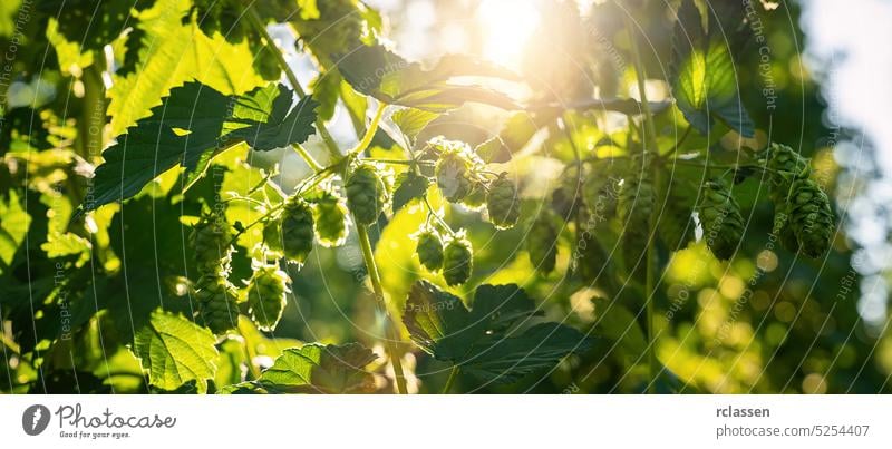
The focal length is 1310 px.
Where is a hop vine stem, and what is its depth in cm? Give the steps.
Location: (319, 169)
Edges: (249, 6), (406, 390)
Size in the image = √((406 - 249)² + (390 - 6)²) = 415 px
Physical size ≈ 20.3 cm
Distance from the camera = focal length · physical size / size in the image = 1310 · 20.3 / 415 = 64.1 cm
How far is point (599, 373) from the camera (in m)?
0.880
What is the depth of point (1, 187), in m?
0.754
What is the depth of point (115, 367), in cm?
76.0
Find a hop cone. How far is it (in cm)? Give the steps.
Location: (811, 217)
Edges: (804, 179), (817, 256)
Size in the image = √((817 - 804)² + (256 - 179)²) = 78 px
Physical size ≈ 3.6 cm
Distance from the camera = focal length · physical size / size in the image = 1310 · 3.6 / 78 = 60.5 cm
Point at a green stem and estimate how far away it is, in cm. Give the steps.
Location: (653, 215)
Edges: (627, 15), (653, 392)
Size in the image = √((653 - 627)² + (392 - 15)²) = 378 px
Physical size ≈ 20.3 cm
Distance from the camera = focal length · physical size / size in the image = 1310 · 20.3 / 378 = 70.4 cm
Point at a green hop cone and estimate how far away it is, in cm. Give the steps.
Location: (720, 220)
Edges: (713, 181), (727, 259)
Size in the image = √((727 - 713)² + (259 - 181)²) = 79 px
Physical size ≈ 3.8 cm
Distance from the camera = focal length · physical size / size in the image = 1310 · 3.8 / 79 = 63.0 cm
